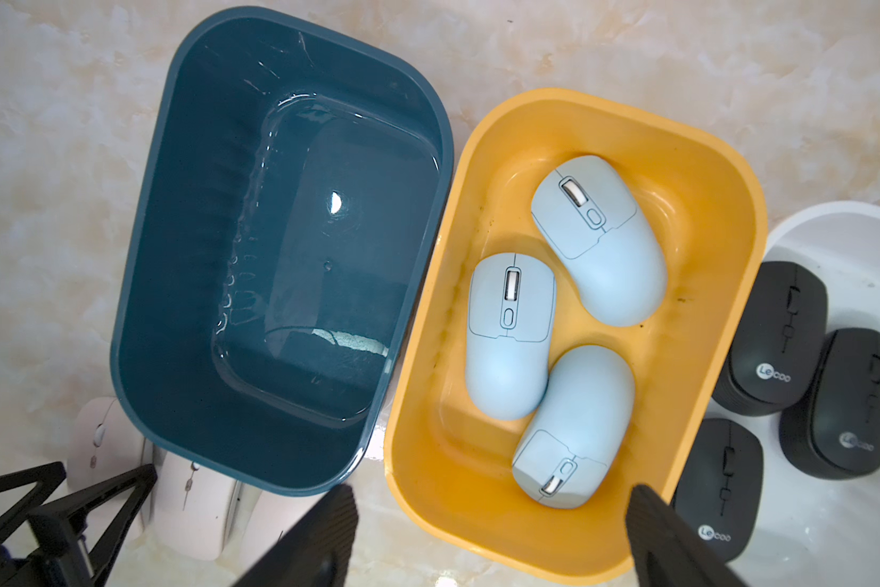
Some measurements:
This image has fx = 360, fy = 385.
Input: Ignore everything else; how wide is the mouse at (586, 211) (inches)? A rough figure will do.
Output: ~2 inches
